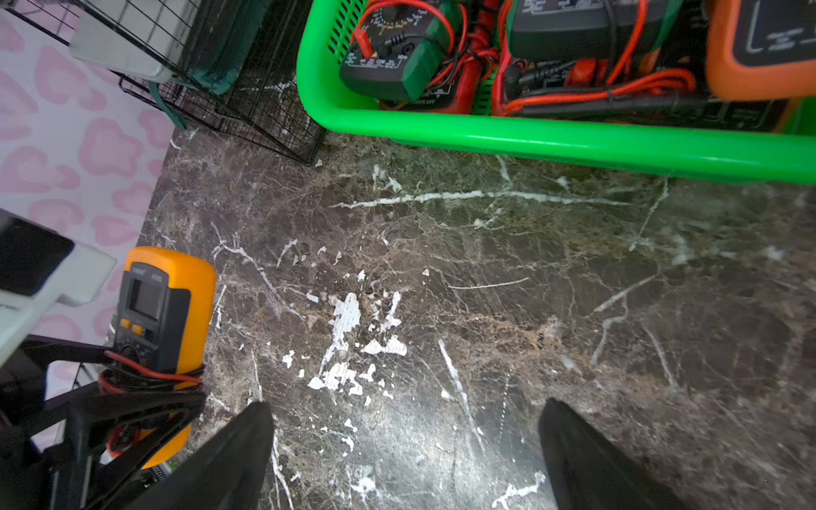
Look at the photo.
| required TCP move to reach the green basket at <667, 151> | 11.2 centimetres right / 7.0 centimetres up / 6.7 centimetres forward |
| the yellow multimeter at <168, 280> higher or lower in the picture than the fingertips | higher |
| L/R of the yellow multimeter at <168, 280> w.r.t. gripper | left |
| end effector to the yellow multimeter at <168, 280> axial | 10.0 centimetres |
